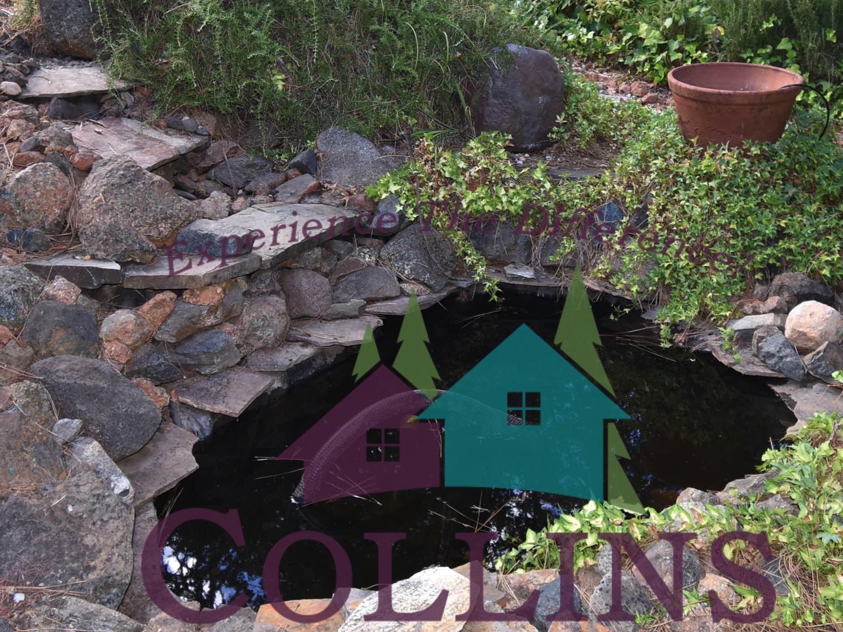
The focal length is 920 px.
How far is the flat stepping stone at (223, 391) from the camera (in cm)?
278.5
